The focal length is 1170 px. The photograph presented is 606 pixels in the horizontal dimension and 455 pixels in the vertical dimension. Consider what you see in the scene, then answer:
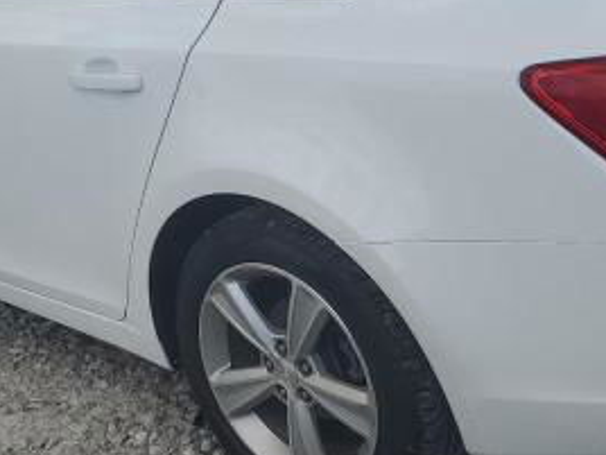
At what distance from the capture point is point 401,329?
7.10 ft

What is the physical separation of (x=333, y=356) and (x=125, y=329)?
63 cm

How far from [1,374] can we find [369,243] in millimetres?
1631

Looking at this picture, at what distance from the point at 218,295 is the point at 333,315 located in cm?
33

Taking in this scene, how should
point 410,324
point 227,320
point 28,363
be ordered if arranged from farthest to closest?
1. point 28,363
2. point 227,320
3. point 410,324

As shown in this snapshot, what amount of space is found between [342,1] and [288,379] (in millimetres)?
793

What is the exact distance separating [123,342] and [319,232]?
2.69 ft

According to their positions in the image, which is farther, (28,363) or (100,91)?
(28,363)

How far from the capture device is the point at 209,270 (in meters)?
2.46

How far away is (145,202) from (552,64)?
3.26 feet

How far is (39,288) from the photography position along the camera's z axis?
2963 millimetres

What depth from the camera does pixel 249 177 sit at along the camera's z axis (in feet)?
7.35

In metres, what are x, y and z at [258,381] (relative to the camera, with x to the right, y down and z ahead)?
(-0.10, 0.33, 2.53)

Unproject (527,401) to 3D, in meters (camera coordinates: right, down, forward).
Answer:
(0.39, 0.30, 2.06)

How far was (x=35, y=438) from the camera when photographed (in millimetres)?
3010

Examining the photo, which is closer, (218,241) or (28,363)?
(218,241)

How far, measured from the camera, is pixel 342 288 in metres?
2.18

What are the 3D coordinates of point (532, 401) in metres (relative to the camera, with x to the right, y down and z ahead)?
(0.40, 0.30, 2.06)

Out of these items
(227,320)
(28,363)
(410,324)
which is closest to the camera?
(410,324)

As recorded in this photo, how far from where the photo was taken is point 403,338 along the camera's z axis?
216cm

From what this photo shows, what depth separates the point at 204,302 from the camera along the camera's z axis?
251 centimetres

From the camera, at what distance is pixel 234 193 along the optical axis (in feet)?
7.52
